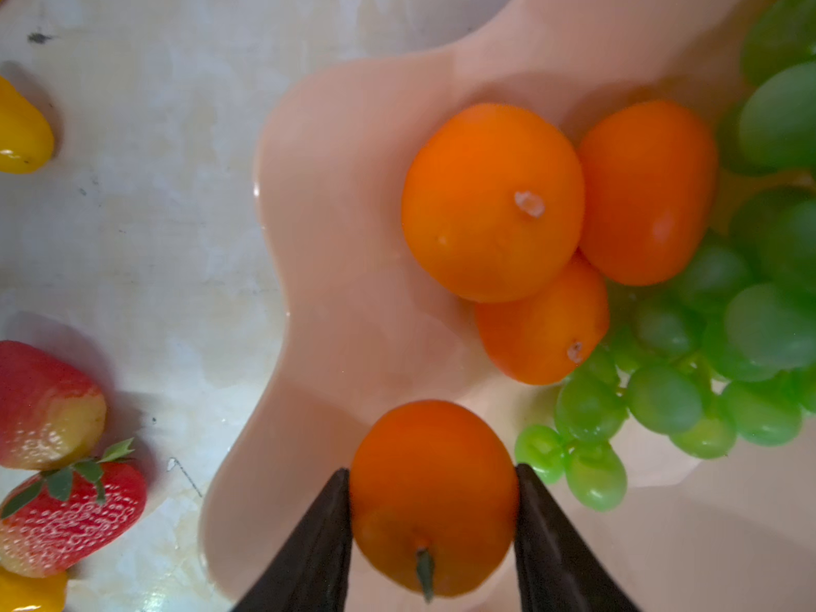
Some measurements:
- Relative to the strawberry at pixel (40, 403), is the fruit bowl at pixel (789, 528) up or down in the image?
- Down.
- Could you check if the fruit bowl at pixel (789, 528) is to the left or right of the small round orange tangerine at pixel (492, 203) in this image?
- Right.
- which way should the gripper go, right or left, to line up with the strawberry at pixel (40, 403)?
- Left.
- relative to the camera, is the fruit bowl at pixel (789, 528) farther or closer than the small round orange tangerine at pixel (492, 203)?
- Farther.
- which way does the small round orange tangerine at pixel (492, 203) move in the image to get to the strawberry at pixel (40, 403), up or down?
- Down.
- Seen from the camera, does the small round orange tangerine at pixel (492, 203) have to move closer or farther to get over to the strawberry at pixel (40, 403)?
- Farther.
